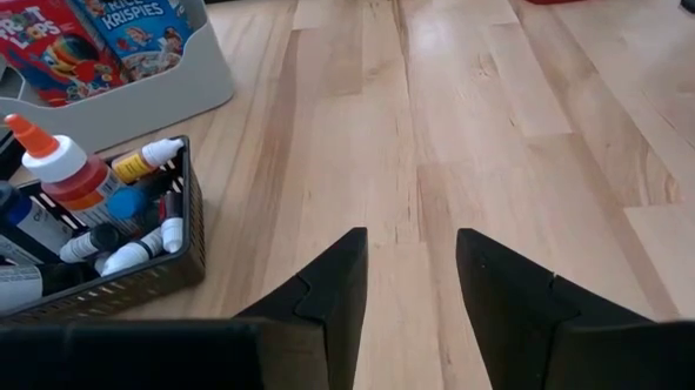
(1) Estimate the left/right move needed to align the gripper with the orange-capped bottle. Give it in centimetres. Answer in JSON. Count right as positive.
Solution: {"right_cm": -19.4}
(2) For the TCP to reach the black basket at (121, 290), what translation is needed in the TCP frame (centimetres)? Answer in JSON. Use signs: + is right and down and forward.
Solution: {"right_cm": -16.9, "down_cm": 8.6, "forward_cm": 9.7}
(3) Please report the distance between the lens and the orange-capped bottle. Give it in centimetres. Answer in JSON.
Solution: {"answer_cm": 23.1}
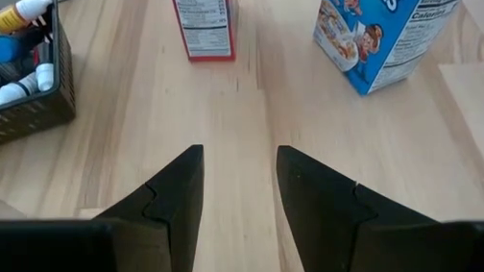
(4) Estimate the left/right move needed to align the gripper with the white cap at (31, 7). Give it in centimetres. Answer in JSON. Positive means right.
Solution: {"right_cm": -15.9}
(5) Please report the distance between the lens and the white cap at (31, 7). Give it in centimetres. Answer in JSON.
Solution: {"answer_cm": 25.1}
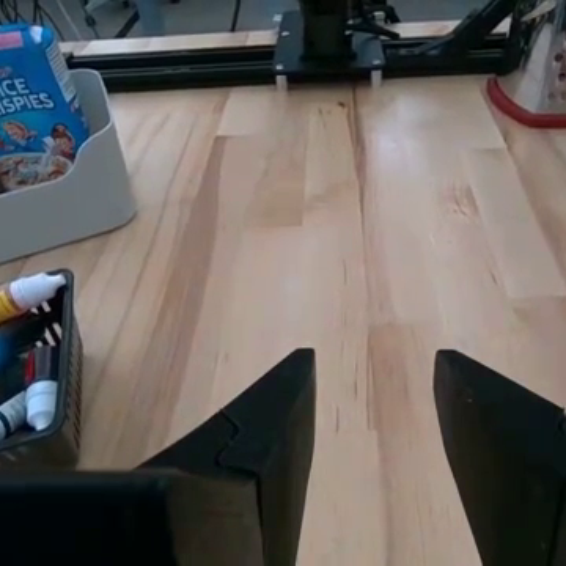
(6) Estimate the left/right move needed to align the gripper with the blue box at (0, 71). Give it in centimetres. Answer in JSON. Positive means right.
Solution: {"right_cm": -24.4}
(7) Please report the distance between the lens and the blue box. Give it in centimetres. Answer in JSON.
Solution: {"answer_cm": 35.4}
